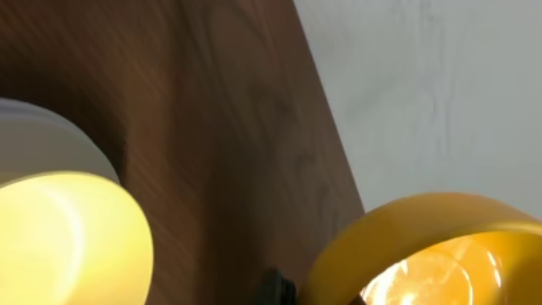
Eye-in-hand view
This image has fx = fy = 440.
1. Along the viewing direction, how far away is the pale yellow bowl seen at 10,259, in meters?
0.222 m.
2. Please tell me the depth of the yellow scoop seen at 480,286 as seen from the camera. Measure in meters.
0.100 m.
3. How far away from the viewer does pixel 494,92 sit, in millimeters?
417 mm.
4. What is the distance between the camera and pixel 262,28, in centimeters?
42.0 cm.
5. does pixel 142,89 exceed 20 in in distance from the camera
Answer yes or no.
No.
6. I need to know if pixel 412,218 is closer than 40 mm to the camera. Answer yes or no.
No.
